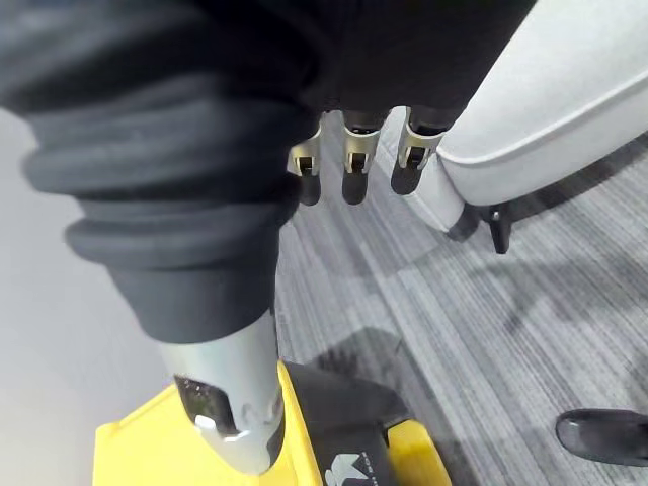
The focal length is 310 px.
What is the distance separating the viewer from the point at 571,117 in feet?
0.936

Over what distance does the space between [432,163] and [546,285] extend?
363mm

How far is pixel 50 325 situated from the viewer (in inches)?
19.24

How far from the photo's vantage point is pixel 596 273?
1.638ft

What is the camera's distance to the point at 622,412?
421 mm

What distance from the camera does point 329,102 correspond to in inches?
2.84

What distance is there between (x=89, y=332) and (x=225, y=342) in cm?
61.9

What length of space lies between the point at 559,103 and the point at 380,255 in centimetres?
49.1

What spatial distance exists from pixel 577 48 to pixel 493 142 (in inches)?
3.84

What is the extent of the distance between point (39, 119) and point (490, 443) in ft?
2.132

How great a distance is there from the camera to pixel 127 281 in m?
0.049

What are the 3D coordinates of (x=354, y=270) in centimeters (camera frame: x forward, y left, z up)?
(77.3, -9.8, -4.5)

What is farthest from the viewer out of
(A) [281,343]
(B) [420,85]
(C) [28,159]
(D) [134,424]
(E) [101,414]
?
(A) [281,343]

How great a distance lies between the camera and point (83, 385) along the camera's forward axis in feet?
1.563

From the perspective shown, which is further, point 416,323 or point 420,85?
point 416,323

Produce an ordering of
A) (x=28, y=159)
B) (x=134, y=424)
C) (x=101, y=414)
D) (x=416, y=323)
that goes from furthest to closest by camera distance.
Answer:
(x=416, y=323) > (x=101, y=414) > (x=134, y=424) > (x=28, y=159)

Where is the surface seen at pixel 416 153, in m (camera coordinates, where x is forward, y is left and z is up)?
(0.144, -0.047, 0.047)

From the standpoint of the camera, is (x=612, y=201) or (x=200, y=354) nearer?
(x=200, y=354)

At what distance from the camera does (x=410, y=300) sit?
0.663 metres

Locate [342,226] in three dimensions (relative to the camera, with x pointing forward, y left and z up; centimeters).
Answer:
(84.7, -7.4, 7.4)

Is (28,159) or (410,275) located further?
(410,275)

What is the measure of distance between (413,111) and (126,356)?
0.630 meters

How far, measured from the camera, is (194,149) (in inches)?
1.69
